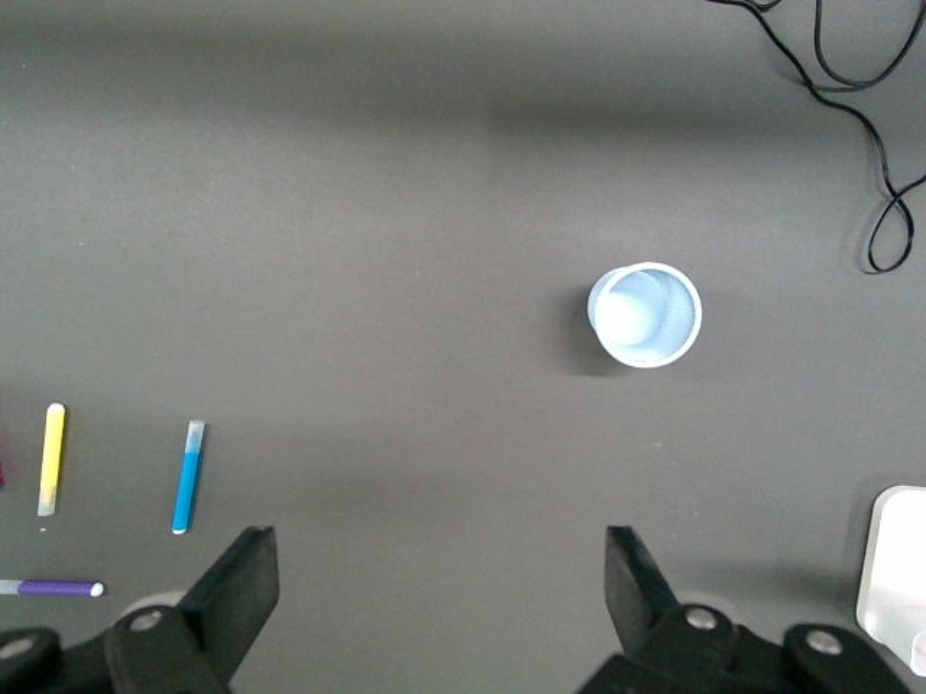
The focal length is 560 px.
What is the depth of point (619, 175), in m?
0.561
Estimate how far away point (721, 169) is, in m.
0.553
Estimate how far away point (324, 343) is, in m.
0.601
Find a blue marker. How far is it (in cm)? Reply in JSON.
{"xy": [194, 434], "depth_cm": 62.0}
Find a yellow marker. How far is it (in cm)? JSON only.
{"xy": [55, 412], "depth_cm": 62.5}
